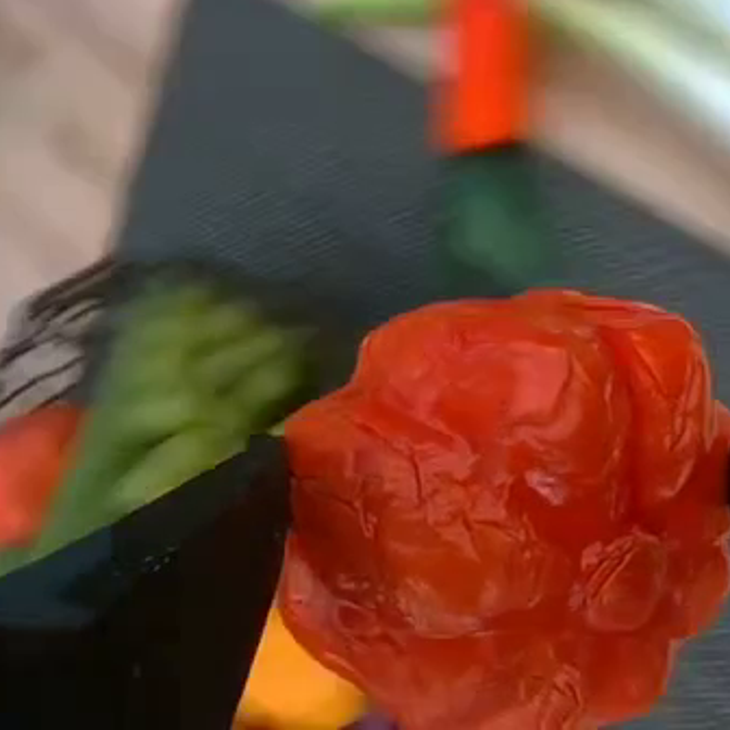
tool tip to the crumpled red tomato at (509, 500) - 1.3 centimeters.
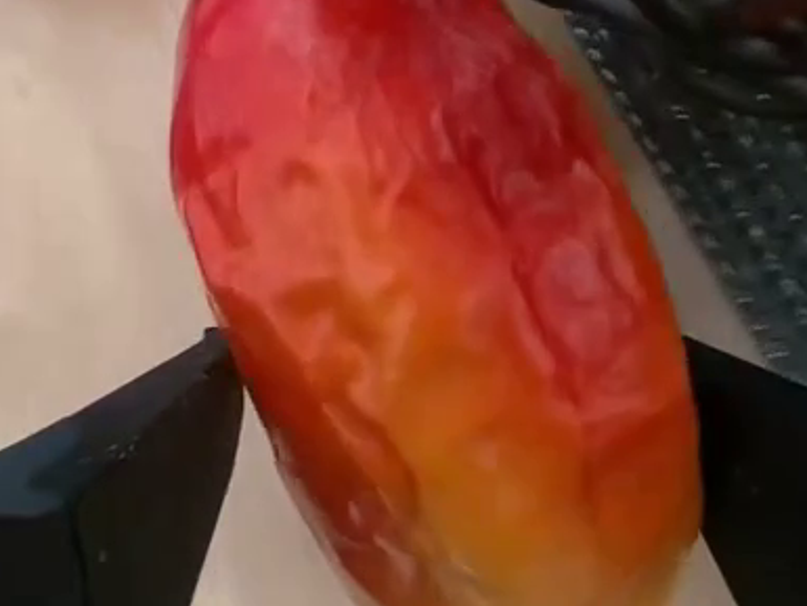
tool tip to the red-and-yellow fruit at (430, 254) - 4.0 centimeters.
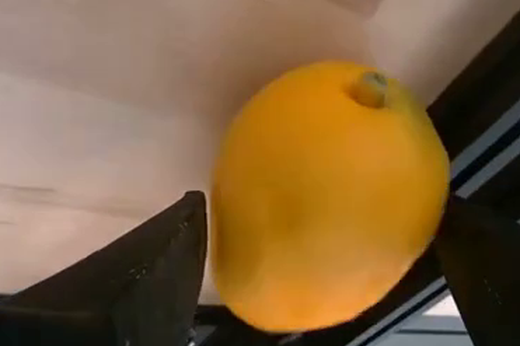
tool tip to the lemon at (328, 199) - 2.0 centimeters.
